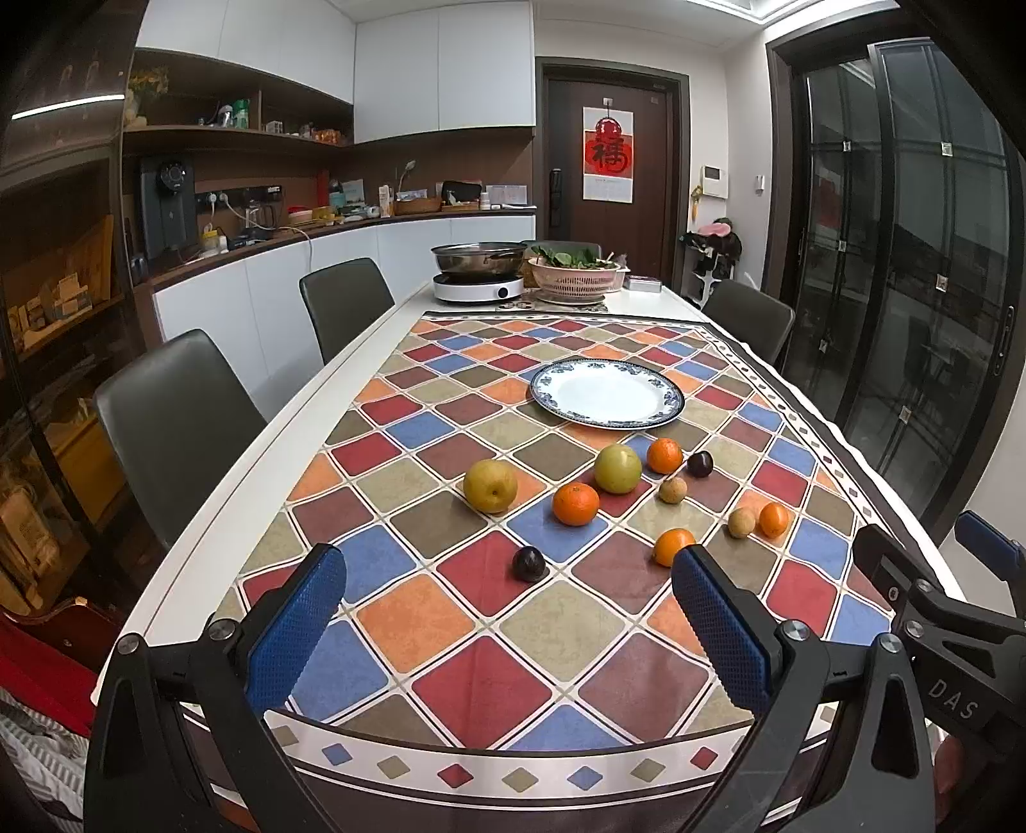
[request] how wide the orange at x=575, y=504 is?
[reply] 4.1 cm.
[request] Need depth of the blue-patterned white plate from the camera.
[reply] 55.0 cm.
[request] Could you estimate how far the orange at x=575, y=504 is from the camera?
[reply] 32.6 cm.
